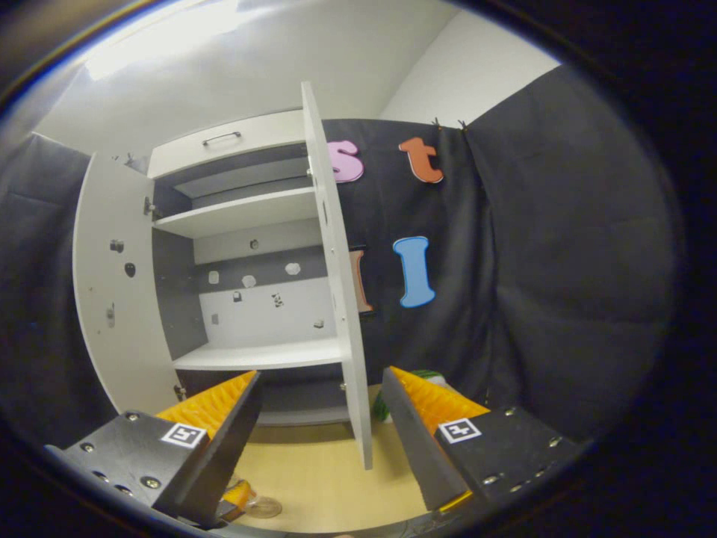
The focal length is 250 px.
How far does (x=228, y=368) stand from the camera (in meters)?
0.50

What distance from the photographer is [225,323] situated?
0.74m

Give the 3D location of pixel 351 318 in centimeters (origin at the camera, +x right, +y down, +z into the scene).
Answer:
(-0.7, 6.7, 28.0)

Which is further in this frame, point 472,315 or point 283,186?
point 472,315

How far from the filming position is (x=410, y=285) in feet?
3.10

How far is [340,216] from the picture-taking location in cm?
28.8

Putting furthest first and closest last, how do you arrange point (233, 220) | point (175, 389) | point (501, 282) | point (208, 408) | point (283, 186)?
point (501, 282)
point (283, 186)
point (233, 220)
point (175, 389)
point (208, 408)

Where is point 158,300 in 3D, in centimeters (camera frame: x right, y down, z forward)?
(-52.8, 9.6, 46.8)

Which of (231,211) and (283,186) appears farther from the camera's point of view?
(283,186)

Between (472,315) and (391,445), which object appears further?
(472,315)

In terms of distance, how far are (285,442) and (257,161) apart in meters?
0.91

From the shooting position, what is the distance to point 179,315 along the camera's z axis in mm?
563

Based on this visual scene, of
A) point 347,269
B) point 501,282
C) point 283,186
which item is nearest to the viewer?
point 347,269

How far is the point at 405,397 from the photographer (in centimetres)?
10.5

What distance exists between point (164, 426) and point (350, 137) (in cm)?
114.3

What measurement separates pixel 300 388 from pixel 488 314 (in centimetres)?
90.4

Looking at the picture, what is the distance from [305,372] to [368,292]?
0.43m

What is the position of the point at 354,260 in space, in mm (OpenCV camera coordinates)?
(-15, -37, 904)

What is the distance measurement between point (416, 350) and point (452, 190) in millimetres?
812

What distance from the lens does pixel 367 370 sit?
92.6cm

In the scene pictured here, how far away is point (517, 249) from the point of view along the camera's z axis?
88.6 centimetres

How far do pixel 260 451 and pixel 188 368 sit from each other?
33.2 centimetres

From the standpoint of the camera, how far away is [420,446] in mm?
70
